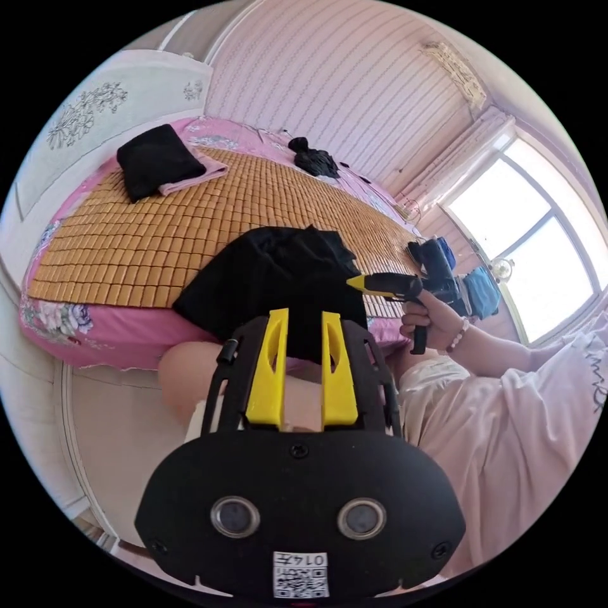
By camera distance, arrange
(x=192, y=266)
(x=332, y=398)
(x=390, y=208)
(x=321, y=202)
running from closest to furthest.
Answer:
(x=332, y=398) < (x=192, y=266) < (x=321, y=202) < (x=390, y=208)

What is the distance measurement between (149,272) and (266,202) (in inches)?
14.84

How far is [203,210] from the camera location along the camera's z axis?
34.2 cm

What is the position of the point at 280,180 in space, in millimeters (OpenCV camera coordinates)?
(-98, -501, 586)

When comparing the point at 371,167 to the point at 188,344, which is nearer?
the point at 188,344

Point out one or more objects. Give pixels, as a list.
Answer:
- mat (126, 240)
- black long pants (278, 285)

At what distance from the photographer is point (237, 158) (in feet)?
1.840

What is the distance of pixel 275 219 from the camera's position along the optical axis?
44.7cm

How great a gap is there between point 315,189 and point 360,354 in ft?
2.729

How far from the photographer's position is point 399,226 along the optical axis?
3.640 ft

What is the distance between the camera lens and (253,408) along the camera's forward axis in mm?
62

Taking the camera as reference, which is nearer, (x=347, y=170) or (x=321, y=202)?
(x=321, y=202)

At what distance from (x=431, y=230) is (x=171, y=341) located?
2.472 m

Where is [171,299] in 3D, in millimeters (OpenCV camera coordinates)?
(-210, -16, 234)

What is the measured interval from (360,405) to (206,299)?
0.882 ft

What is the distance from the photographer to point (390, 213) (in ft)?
3.918

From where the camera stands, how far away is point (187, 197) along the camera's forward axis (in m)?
0.339

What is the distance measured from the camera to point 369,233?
0.731 metres
